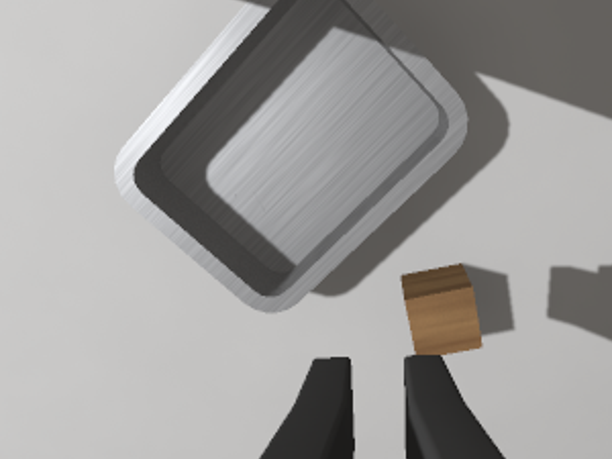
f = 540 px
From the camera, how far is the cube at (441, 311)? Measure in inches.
Around 8.1 inches.
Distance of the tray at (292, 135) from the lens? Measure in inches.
Around 8.6 inches.
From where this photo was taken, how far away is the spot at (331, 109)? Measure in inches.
Around 8.4 inches.
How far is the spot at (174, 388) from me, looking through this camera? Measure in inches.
Around 10.2 inches.
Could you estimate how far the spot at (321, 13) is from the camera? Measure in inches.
Around 8.0 inches.
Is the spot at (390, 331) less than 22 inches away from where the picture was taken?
Yes.
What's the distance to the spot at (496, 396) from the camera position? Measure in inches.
Around 9.6 inches.
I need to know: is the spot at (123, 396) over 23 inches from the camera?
No.
